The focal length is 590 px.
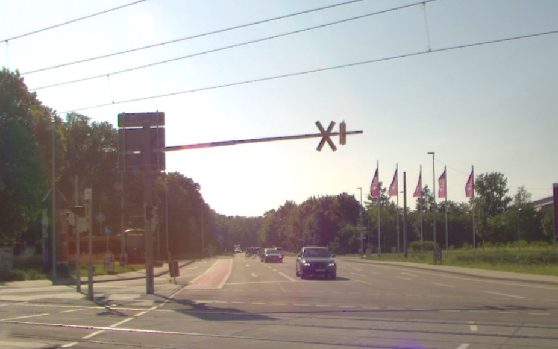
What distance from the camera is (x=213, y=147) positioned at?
2251 cm

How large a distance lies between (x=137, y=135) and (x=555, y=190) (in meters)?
34.9

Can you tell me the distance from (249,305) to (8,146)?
4195 cm

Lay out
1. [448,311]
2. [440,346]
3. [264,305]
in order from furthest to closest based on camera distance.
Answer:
[264,305] → [448,311] → [440,346]

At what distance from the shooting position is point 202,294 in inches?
826

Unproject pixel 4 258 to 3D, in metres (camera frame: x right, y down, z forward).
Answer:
(-15.75, 4.66, 34.15)

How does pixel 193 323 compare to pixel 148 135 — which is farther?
pixel 148 135

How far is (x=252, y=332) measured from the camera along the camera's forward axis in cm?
1159

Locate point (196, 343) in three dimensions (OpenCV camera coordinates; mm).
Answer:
(-1473, 2885, 10311)

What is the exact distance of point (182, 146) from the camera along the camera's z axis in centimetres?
2247

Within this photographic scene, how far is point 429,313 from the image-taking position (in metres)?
14.3

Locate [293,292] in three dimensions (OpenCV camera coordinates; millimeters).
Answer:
(534, 4069, 21046)

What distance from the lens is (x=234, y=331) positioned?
38.7 ft

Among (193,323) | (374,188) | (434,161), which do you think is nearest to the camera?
(193,323)

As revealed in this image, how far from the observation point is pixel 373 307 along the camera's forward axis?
15.8 meters

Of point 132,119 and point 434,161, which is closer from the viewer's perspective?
point 132,119

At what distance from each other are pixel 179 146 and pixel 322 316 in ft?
34.6

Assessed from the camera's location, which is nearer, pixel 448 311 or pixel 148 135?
pixel 448 311

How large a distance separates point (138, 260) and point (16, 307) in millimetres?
39042

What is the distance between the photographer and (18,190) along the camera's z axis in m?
53.6

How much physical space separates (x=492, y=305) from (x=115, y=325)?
9.80m

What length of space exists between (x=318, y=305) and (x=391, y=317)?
10.9 ft

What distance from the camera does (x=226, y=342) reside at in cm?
1032
